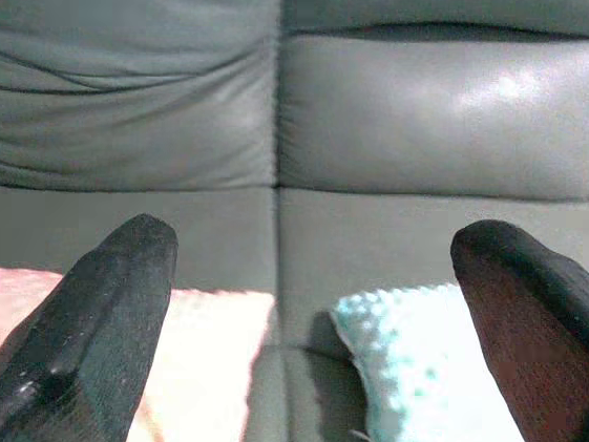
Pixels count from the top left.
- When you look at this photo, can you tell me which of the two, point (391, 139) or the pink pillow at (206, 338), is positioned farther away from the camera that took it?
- point (391, 139)
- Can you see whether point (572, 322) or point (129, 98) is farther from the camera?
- point (129, 98)
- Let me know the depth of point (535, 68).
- 64.4 centimetres
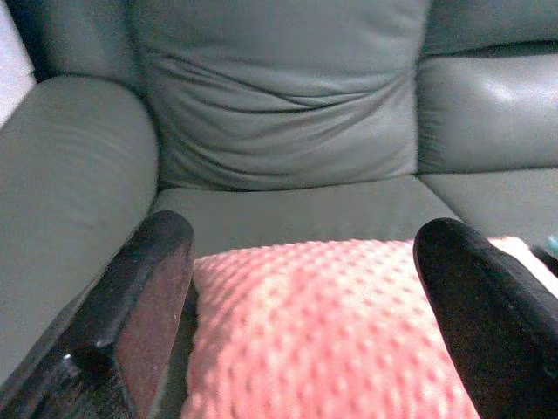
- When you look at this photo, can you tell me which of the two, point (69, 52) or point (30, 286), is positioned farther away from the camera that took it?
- point (69, 52)
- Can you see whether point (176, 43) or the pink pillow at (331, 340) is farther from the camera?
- point (176, 43)
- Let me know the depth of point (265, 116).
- 60.1 centimetres
